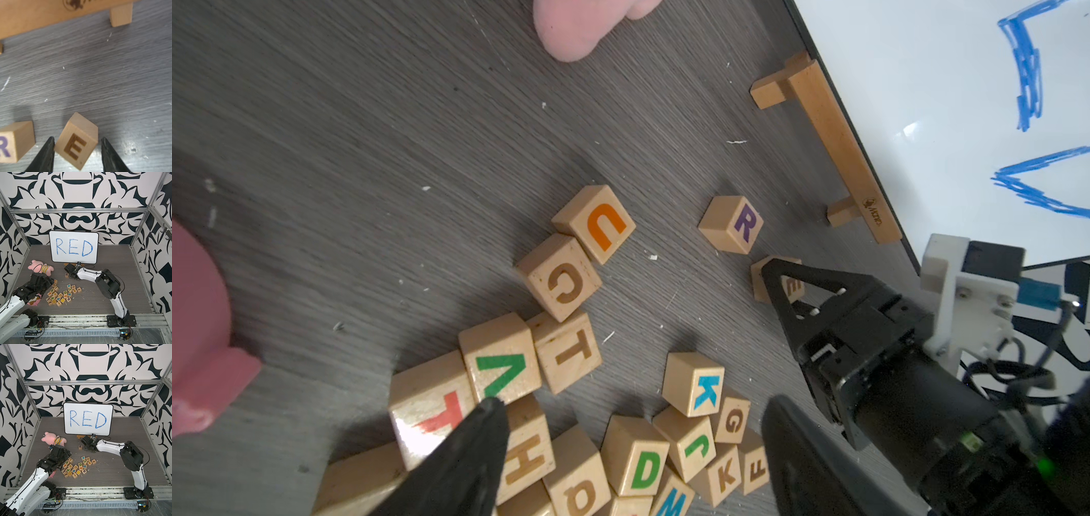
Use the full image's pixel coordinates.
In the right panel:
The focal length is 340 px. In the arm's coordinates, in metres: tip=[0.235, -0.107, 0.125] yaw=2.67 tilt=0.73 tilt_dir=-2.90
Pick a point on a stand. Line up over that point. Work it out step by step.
Stand: at (835, 144)
Spot straight below the gripper: (531, 335)
Gap right in the image ≈ 0.230 m
Gap up in the image ≈ 0.105 m
Image right, in the arm's axes = (cos(yaw), sin(yaw)) = (cos(2.67), sin(2.67)) = (-0.891, 0.454)
Image up, in the arm's axes = (-sin(yaw), cos(yaw)) = (-0.454, -0.891)
Move = gap right × image right + gap up × image up = 0.230 × (-0.891, 0.454) + 0.105 × (-0.454, -0.891) = (-0.253, 0.011) m
Target = tip + move = (0.235, -0.107) + (-0.253, 0.011) = (-0.018, -0.096) m
Length of the move = √((-0.253)² + 0.011²) = 0.253 m
Lined up before the move (within 0.02 m)? 0.253 ≥ 0.02, so no
